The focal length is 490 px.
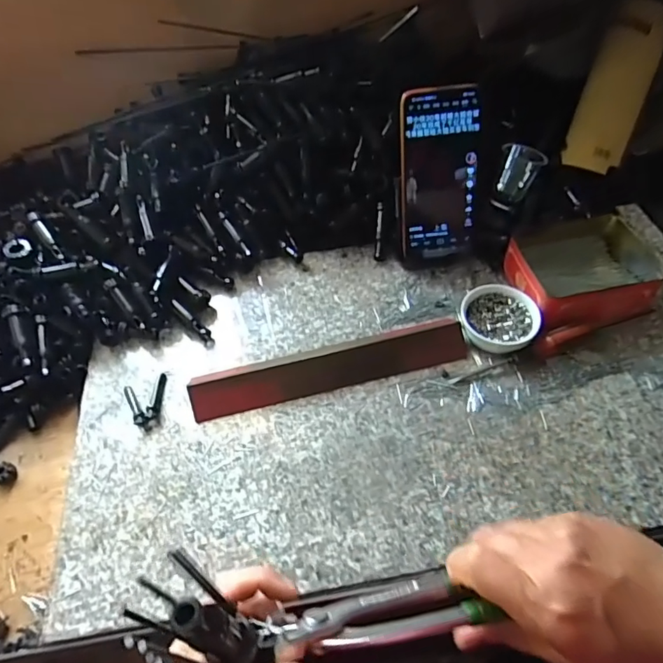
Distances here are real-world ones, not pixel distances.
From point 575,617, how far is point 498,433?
0.209 meters

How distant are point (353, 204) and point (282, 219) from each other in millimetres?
87

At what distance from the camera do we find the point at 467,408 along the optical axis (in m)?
0.444

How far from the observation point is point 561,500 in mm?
389

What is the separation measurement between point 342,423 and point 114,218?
1.135ft

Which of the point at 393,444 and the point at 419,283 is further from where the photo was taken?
the point at 419,283

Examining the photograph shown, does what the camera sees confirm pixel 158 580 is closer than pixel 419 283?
Yes

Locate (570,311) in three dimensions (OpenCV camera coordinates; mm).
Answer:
(229, -19, 469)

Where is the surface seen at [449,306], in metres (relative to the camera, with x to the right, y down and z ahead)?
(0.124, -0.026, 0.514)

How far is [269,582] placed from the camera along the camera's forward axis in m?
0.267

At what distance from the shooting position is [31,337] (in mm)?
485

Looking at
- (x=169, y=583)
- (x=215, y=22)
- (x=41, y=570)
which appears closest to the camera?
(x=169, y=583)

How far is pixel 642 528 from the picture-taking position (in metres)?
0.376

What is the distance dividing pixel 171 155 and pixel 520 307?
0.426m

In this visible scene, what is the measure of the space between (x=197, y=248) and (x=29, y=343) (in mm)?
191

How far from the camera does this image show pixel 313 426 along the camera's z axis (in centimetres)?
44.2

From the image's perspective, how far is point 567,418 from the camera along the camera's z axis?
1.418ft

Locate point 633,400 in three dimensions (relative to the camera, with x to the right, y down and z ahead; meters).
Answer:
(0.269, 0.062, 0.439)

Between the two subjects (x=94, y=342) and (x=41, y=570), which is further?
(x=94, y=342)

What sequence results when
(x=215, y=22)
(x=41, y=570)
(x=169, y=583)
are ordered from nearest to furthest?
(x=169, y=583)
(x=41, y=570)
(x=215, y=22)

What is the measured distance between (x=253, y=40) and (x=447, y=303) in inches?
16.35

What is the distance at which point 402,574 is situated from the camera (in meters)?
0.365

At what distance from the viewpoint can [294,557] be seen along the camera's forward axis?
376mm
